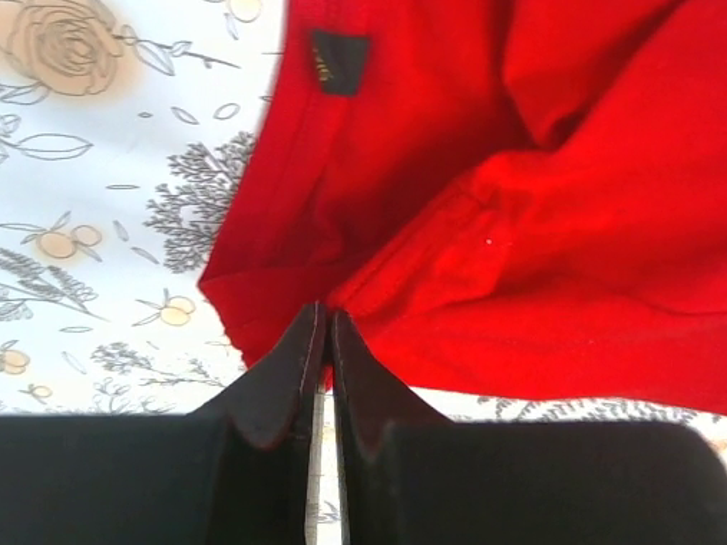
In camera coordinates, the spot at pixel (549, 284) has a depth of 20.7 cm.
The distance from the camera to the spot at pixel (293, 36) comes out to 14.7 cm.
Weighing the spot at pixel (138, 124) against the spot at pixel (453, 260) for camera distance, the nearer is the spot at pixel (138, 124).
